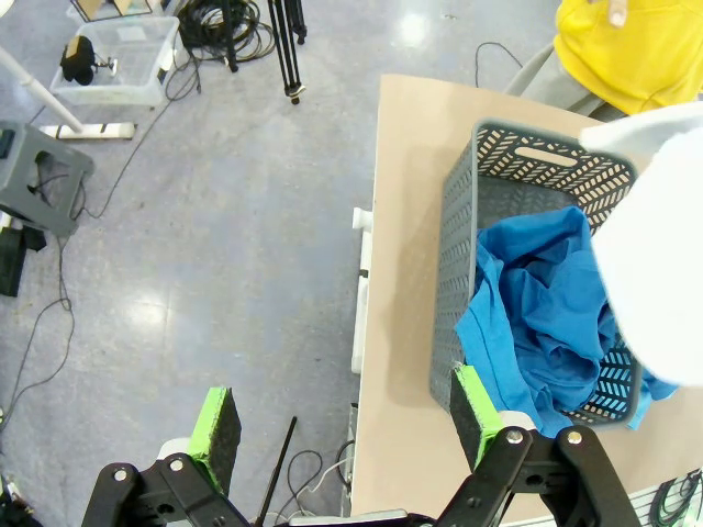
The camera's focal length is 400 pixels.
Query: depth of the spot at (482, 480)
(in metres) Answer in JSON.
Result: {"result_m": 0.08}
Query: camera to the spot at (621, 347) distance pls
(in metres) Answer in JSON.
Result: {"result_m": 0.37}
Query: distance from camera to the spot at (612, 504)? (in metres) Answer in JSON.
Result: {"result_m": 0.06}
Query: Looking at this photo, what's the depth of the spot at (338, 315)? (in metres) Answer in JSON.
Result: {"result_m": 1.32}
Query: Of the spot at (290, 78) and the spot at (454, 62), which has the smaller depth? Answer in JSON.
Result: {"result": "spot at (290, 78)"}
